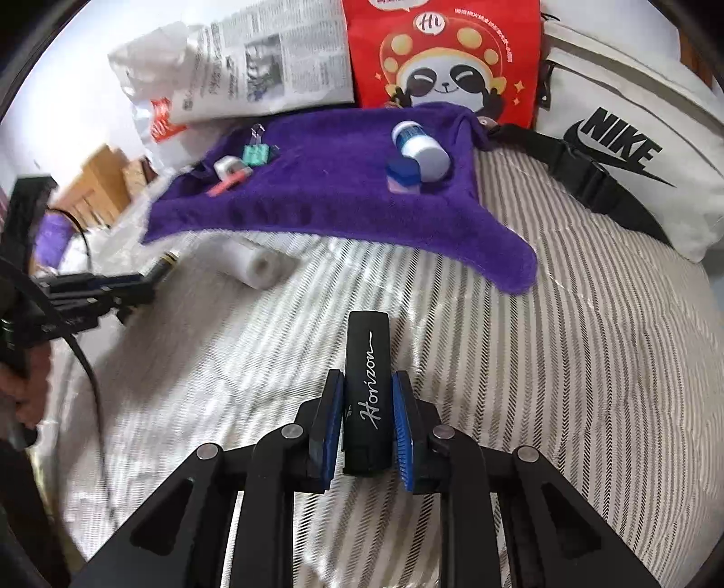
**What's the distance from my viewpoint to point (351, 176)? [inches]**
9.4

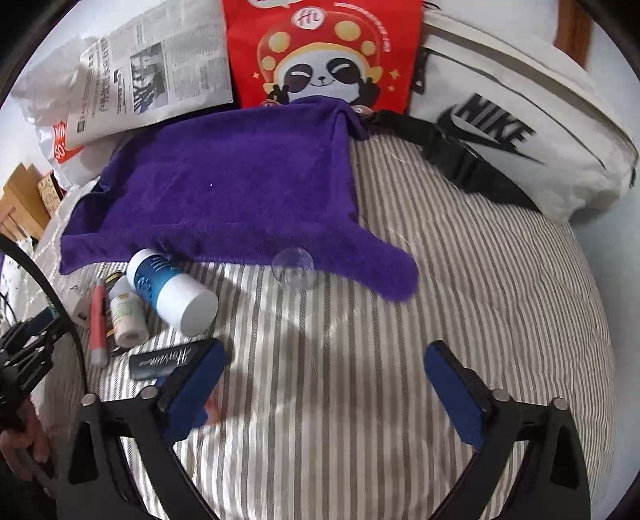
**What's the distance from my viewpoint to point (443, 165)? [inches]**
8.9

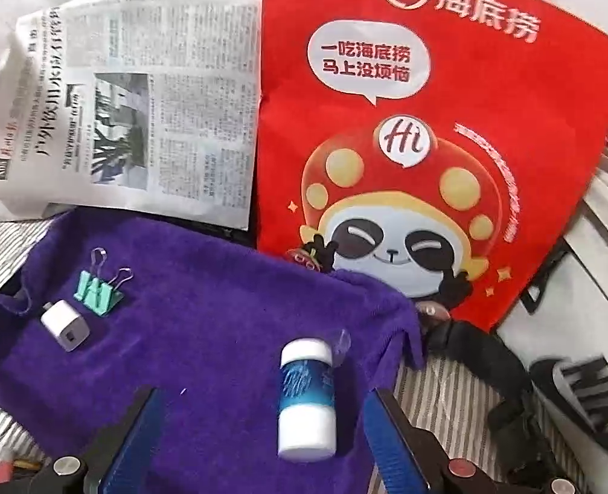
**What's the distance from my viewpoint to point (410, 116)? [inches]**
8.5

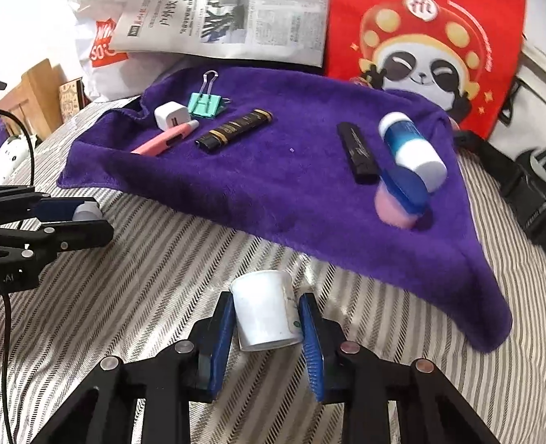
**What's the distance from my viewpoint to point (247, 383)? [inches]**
3.9

